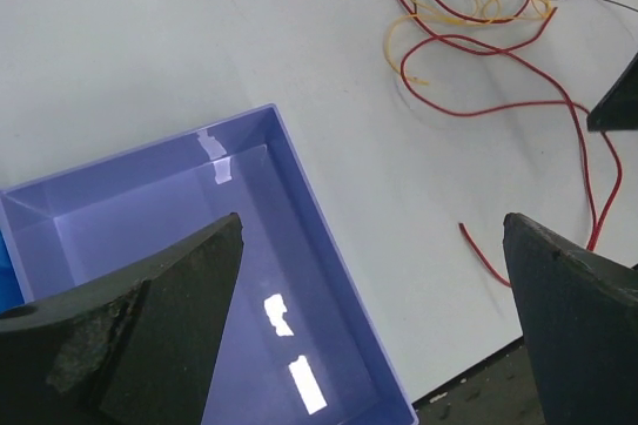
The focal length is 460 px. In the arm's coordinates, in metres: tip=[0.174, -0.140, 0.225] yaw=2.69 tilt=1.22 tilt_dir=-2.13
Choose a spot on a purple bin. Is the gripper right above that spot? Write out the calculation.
Purple bin: pixel (306, 379)
Going straight down, the gripper lands at: (299, 281)
Gap right in the image ≈ 0.008 m
Gap up in the image ≈ -0.069 m
Image right, in the arm's axes = (cos(yaw), sin(yaw)) = (cos(2.69), sin(2.69)) = (-0.900, 0.436)
Image up, in the arm's axes = (-sin(yaw), cos(yaw)) = (-0.436, -0.900)
Move = gap right × image right + gap up × image up = 0.008 × (-0.900, 0.436) + (-0.069) × (-0.436, -0.900) = (0.023, 0.066) m
Goal = tip + move = (0.174, -0.140) + (0.023, 0.066) = (0.197, -0.074) m
Distance to move = √(0.023² + 0.066²) = 0.070 m
Lined up (within 0.02 m)? 0.070 ≥ 0.02, so no
